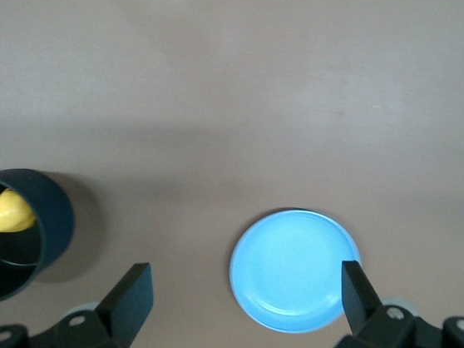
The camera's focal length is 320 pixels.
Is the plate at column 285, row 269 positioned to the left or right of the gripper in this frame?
right
